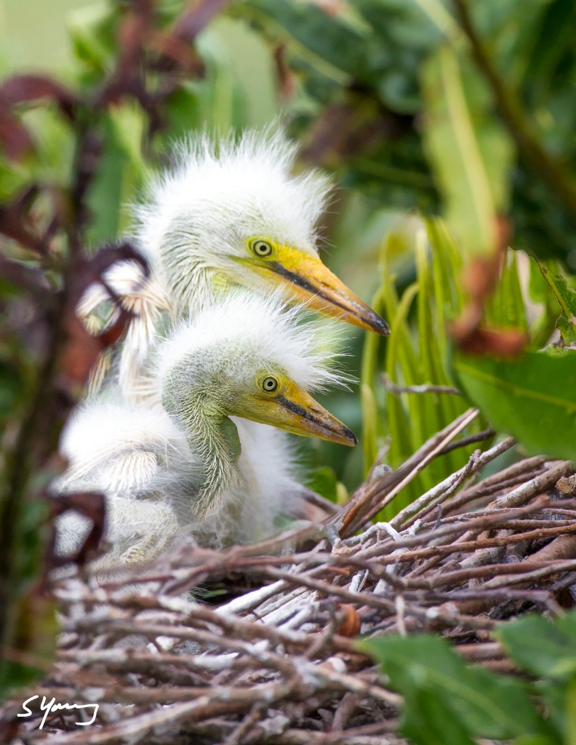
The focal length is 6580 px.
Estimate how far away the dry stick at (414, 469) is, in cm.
309.7
